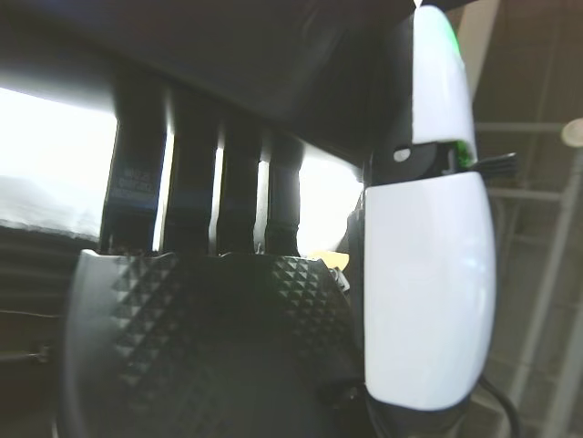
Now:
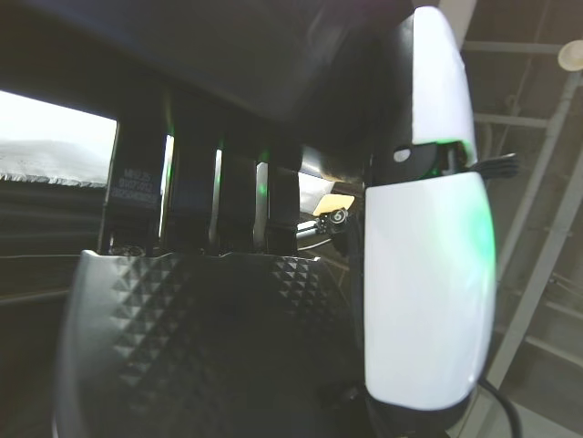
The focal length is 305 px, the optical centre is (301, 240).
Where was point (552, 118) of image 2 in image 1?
[564, 191]
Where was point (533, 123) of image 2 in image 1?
[545, 197]
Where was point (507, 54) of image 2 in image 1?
[511, 133]
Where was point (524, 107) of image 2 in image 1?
[534, 181]
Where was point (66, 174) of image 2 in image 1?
[4, 211]
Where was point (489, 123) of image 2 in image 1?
[500, 198]
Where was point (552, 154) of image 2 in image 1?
[570, 227]
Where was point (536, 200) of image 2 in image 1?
[559, 274]
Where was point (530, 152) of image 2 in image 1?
[546, 225]
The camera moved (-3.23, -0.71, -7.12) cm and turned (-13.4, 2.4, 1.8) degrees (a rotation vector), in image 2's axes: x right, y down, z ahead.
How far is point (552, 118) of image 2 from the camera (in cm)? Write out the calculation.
Match in image 1: (564, 191)
Lens distortion: too large to triangulate
Estimated depth ≈ 172.4 cm
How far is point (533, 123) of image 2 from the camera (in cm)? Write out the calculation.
Match in image 1: (545, 197)
Lens distortion: too large to triangulate
Estimated depth ≈ 180.3 cm
